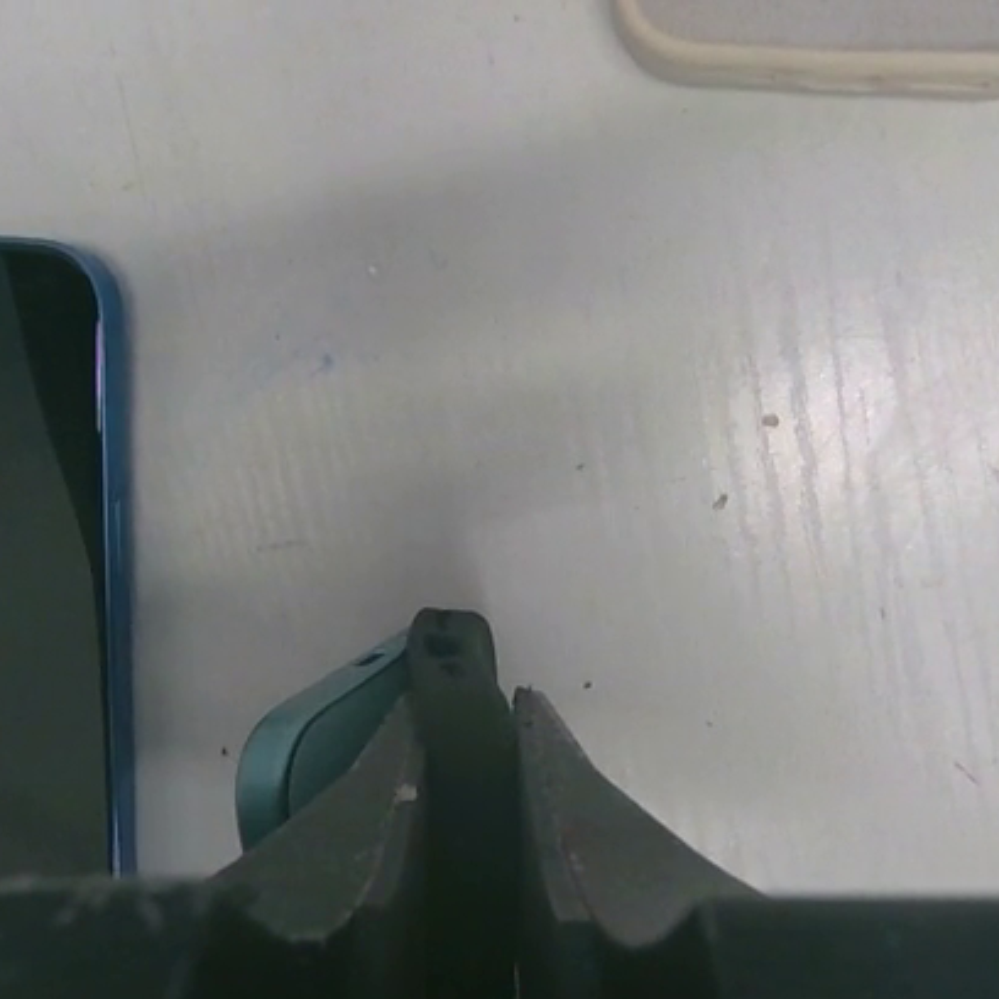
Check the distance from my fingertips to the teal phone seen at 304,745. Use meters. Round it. 0.03 metres
